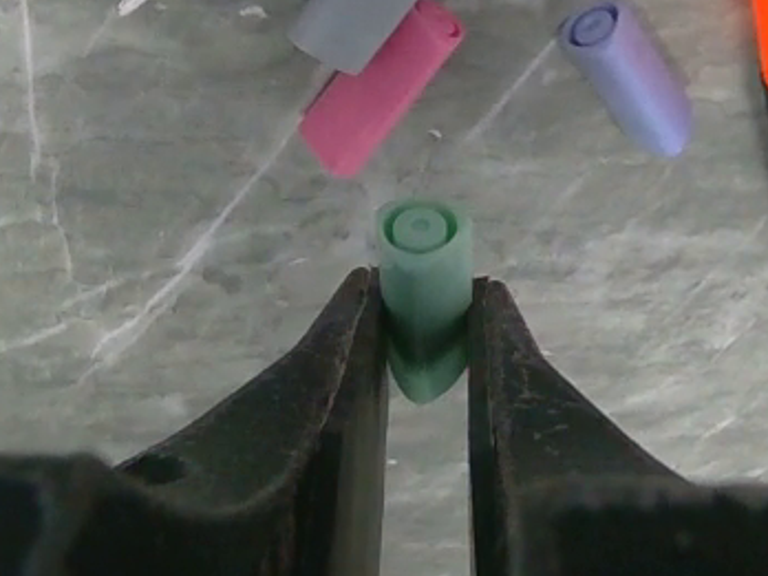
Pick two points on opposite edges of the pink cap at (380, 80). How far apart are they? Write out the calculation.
Physical size ≈ 3.1 cm
Opposite edges: (318, 157), (441, 7)
Apparent size = √((441 - 318)² + (157 - 7)²) = 194 px
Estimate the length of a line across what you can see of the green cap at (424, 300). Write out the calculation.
Physical size ≈ 1.1 cm
Opposite edges: (385, 302), (471, 299)
Apparent size = √((471 - 385)² + (302 - 299)²) = 86 px
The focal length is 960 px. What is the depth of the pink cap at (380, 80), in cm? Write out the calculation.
Depth = focal length · physical size / apparent size = 960 · 3.1 / 194 = 15.3 cm
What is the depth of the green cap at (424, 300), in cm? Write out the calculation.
Depth = focal length · physical size / apparent size = 960 · 1.1 / 86 = 12.3 cm
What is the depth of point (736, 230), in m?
0.208
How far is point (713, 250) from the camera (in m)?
0.212
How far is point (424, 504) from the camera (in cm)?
25.9
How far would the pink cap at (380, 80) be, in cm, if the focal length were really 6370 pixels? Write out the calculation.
Depth = focal length · physical size / apparent size = 6370 · 3.1 / 194 = 101.8 cm
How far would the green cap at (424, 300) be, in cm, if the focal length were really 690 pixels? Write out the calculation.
Depth = focal length · physical size / apparent size = 690 · 1.1 / 86 = 8.8 cm
